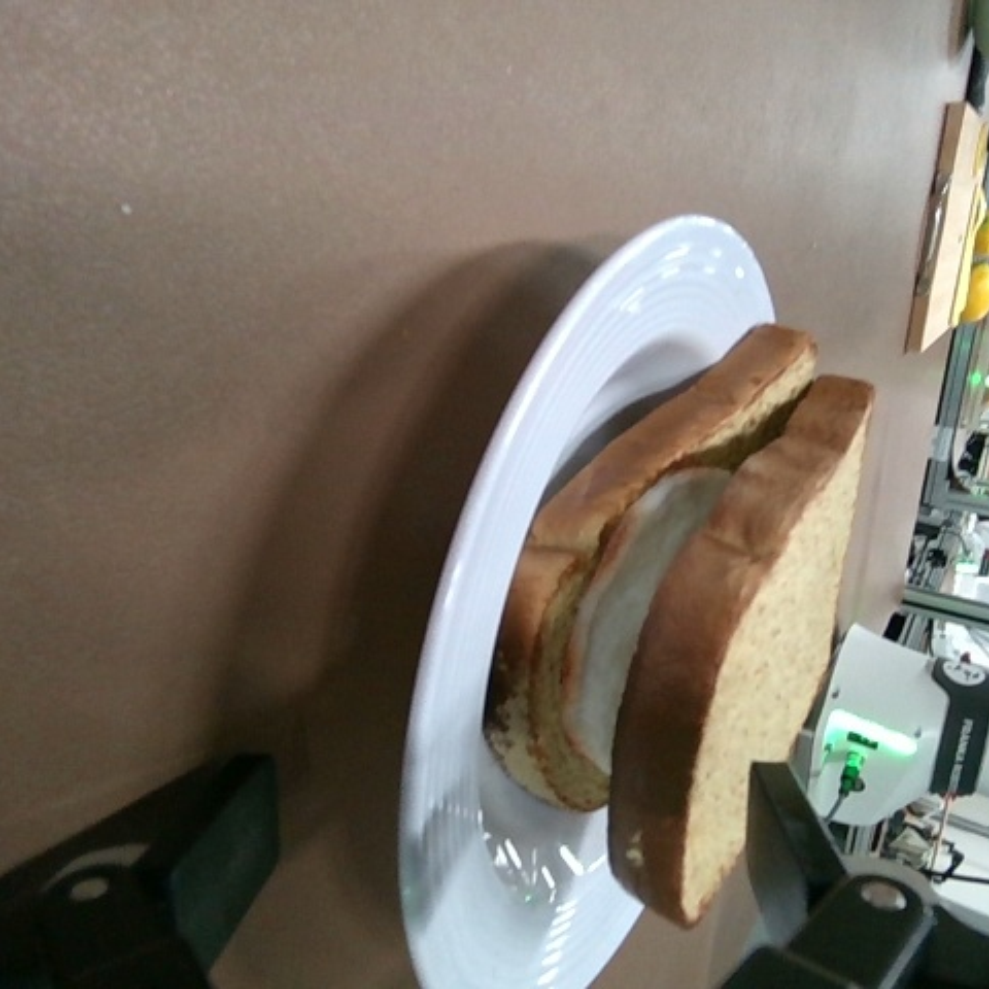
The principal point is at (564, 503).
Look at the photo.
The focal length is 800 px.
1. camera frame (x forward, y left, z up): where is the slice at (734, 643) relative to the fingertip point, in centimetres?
(-0.6, -4.4, 3.4)
